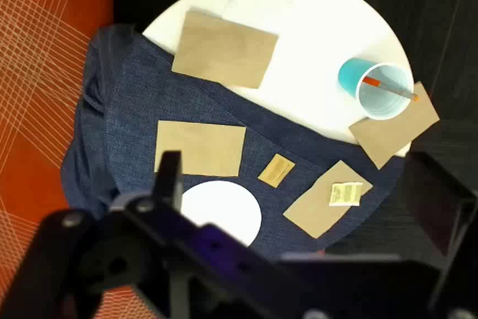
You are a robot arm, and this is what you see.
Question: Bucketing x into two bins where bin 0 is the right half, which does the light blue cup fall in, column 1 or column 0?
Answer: Column 0

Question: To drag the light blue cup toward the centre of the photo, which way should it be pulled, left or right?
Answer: Left

